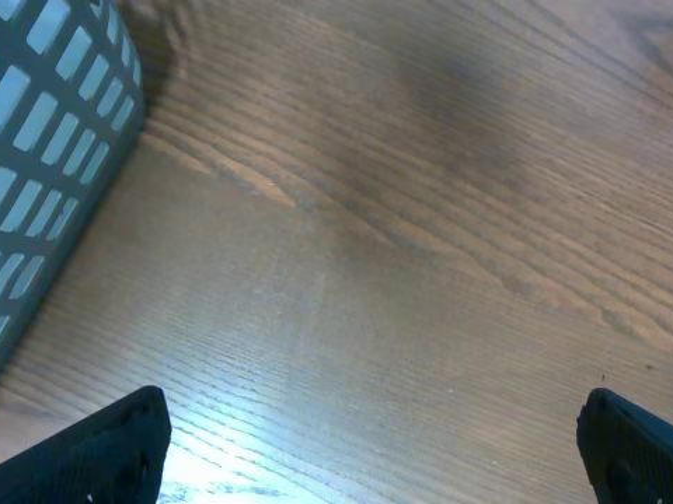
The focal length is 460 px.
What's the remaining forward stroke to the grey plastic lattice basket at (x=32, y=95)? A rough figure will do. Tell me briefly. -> Still 5 inches.
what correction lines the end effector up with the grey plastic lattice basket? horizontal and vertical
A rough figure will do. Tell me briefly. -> About 6 inches left and 2 inches up.
